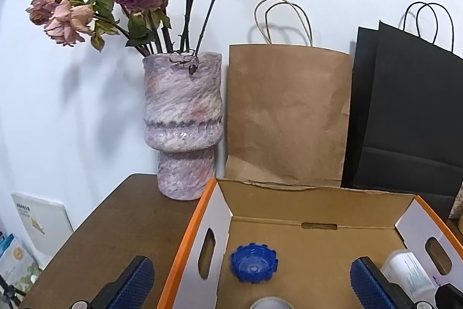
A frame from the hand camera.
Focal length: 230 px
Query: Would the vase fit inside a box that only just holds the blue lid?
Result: No.
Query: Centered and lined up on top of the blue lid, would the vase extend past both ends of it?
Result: Yes.
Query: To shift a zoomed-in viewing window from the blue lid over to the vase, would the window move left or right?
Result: Left.
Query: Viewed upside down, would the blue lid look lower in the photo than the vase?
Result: No.
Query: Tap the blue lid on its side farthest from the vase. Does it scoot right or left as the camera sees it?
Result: Left.
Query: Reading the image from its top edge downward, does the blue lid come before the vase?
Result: No.
